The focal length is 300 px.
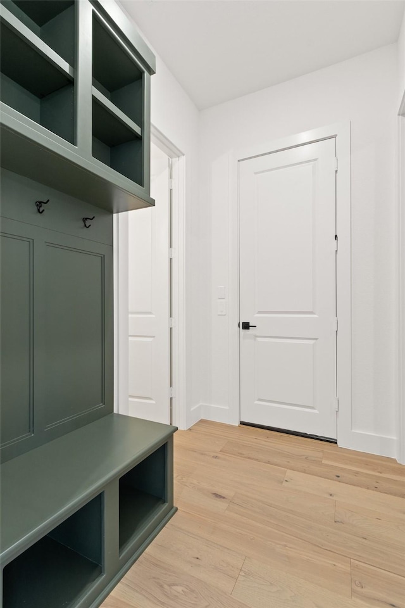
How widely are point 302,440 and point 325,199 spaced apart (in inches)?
72.3

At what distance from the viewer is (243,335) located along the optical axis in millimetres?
2635

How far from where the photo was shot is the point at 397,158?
2.03 metres

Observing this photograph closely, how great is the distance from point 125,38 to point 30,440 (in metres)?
1.73

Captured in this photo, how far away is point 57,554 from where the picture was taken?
1134 mm

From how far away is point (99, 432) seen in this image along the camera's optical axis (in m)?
1.44

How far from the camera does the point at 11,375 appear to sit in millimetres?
1194

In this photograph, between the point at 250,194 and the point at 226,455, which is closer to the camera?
the point at 226,455

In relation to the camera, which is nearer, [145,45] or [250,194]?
[145,45]

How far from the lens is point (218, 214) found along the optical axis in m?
2.74

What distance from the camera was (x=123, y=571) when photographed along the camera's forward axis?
1133 mm

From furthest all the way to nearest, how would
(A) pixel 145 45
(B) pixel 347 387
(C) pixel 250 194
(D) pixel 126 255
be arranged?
(C) pixel 250 194 > (B) pixel 347 387 > (D) pixel 126 255 > (A) pixel 145 45

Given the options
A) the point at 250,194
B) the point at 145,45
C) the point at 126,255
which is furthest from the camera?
the point at 250,194

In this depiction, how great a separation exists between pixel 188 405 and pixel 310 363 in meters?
1.05

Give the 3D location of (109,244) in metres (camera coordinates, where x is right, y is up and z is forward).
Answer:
(-0.52, 0.33, 1.71)

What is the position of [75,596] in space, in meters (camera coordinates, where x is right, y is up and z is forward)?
(-0.41, -0.95, 0.98)

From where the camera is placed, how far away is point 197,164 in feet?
9.20

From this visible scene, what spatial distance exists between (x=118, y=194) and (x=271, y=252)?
148 centimetres

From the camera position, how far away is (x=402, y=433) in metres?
1.97

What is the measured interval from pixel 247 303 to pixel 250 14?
6.33ft

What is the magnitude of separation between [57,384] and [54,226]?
0.72 m

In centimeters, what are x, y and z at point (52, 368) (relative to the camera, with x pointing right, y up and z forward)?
(-67, -29, 137)
